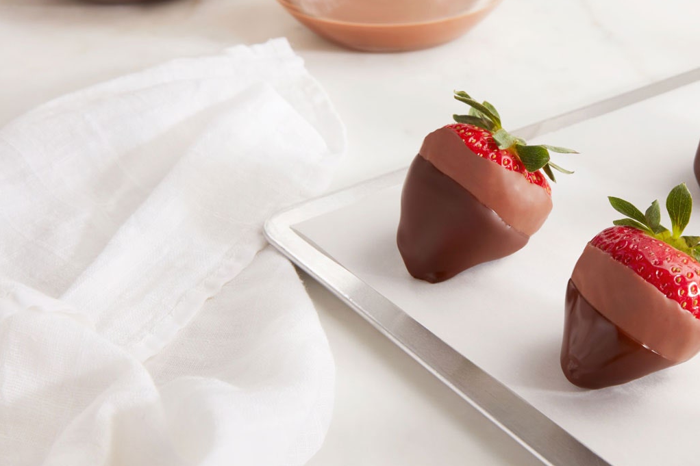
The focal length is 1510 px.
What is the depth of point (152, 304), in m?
0.429
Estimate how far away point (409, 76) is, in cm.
59.0
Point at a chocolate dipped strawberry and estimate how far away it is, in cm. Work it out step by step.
Pixel: (643, 296)
Endpoints: (579, 386), (692, 196)
Span in the image = sqrt((692 - 579)**2 + (386 - 196)**2) = 221 px
Actual span ~ 5.5 cm
Depth = focal length * actual span / span in the image = 1510 * 5.5 / 221 = 37.6 cm
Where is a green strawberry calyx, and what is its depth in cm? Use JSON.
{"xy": [677, 236], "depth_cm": 39.0}
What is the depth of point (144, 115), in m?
0.496
